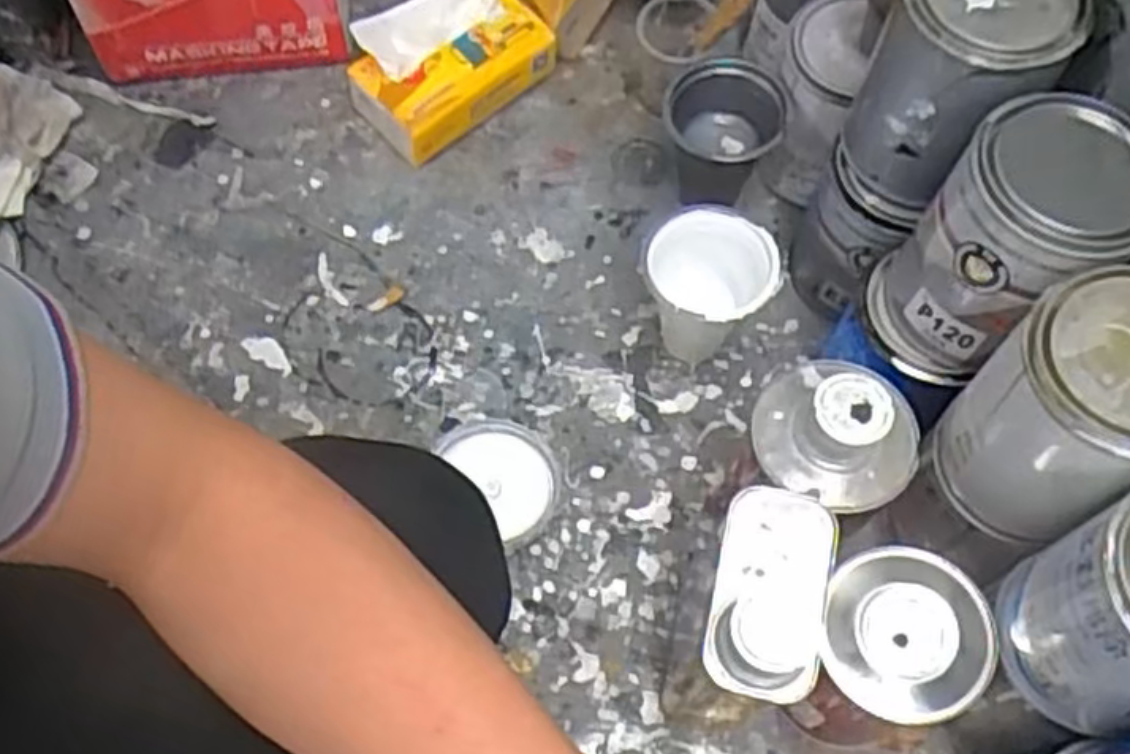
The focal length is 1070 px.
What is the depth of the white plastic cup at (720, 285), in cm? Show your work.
Edge pixels: (696, 208), (696, 365)
Real span ≈ 11.6 cm
Span in the image = 365 - 208 = 157 px
Depth = focal length * real span / span in the image = 1070 * 11.6 / 157 = 79.1 cm
